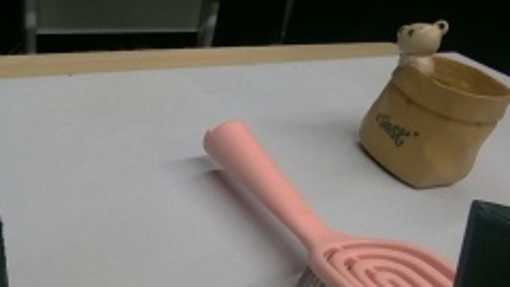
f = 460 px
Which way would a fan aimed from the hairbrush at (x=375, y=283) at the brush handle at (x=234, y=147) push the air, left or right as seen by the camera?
left

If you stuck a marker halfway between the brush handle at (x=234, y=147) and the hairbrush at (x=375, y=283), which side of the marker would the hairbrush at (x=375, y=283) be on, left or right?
right

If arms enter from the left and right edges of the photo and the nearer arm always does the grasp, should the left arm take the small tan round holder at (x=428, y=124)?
no

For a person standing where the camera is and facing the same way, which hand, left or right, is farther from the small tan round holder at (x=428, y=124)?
left

